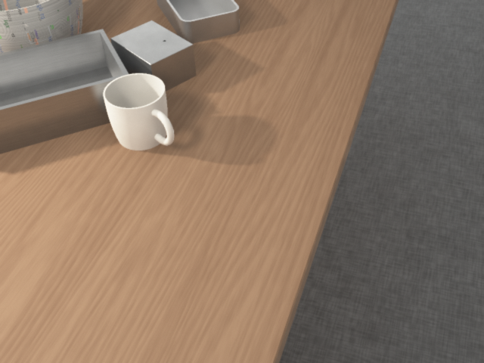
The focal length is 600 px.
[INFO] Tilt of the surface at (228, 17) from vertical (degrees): 1
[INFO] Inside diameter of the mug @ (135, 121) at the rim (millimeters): 82
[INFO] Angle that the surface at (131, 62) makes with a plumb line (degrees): 0
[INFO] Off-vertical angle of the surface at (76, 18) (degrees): 10
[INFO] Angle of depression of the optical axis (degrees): 44
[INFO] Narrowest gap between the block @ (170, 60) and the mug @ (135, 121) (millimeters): 55
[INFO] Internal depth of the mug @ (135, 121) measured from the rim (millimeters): 76
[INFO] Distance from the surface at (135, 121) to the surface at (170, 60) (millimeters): 168
